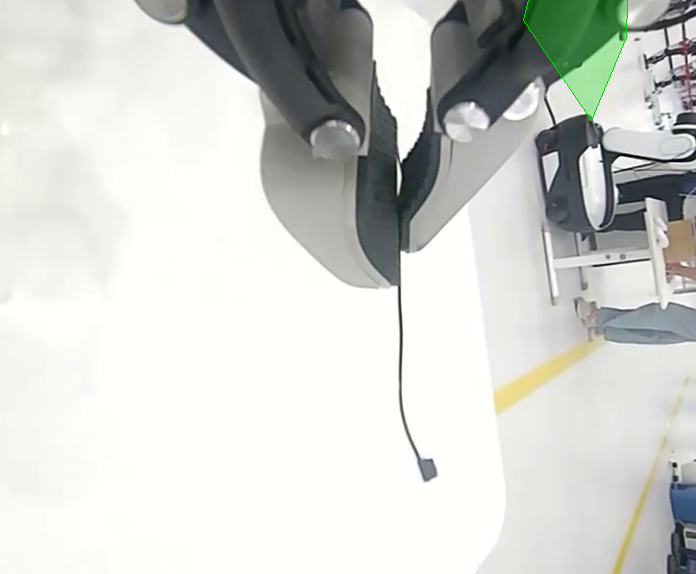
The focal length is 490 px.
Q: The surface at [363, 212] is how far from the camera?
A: about 0.3 feet
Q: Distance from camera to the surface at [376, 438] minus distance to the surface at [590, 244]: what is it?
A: about -8.9 feet
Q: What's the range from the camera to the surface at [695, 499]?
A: about 13.5 feet
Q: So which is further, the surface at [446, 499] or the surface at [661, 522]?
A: the surface at [661, 522]
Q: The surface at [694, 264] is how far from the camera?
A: about 8.1 feet
